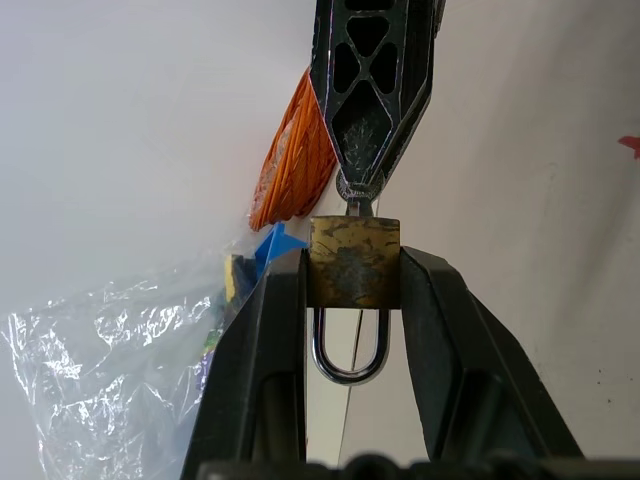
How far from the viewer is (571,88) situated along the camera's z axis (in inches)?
6.90

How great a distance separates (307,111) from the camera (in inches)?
18.90

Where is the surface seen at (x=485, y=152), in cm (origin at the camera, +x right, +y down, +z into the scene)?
(9.4, -5.1, 22.1)

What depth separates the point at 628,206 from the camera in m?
0.13

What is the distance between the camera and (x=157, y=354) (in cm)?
49.2

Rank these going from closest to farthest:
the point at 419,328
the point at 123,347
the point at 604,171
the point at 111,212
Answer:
the point at 419,328 → the point at 604,171 → the point at 123,347 → the point at 111,212

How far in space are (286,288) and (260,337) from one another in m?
0.01

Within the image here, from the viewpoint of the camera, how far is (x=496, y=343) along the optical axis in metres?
0.07

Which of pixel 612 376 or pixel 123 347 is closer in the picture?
pixel 612 376

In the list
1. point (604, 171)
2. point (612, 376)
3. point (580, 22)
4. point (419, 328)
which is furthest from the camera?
point (580, 22)

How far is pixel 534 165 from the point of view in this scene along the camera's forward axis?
0.597 ft

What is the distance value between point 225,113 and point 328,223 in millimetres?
721

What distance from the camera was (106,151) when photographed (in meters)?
0.64

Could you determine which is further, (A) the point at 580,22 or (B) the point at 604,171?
(A) the point at 580,22

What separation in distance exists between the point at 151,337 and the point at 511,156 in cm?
46.5

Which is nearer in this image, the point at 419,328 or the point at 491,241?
the point at 419,328

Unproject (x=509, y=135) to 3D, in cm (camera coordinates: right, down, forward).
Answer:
(10.0, -5.7, 20.6)

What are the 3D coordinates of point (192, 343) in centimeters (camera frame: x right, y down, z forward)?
(-15.7, 12.5, 48.7)

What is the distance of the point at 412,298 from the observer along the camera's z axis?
0.280ft

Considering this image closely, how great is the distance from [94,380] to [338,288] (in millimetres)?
514

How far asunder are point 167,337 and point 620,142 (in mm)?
493

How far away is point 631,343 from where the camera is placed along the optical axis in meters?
0.12

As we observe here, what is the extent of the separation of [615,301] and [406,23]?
0.362 feet
